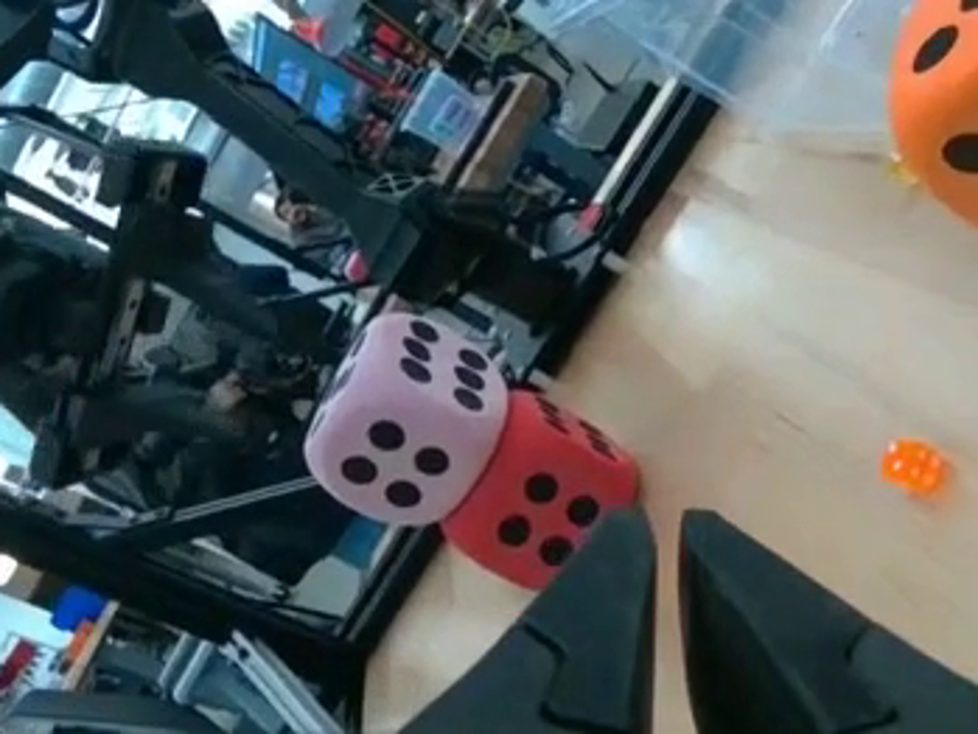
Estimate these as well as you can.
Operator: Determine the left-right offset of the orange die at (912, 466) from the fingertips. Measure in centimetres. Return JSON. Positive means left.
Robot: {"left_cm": -9.5}
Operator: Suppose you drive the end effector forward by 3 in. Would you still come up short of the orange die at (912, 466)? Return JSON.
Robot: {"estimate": true}
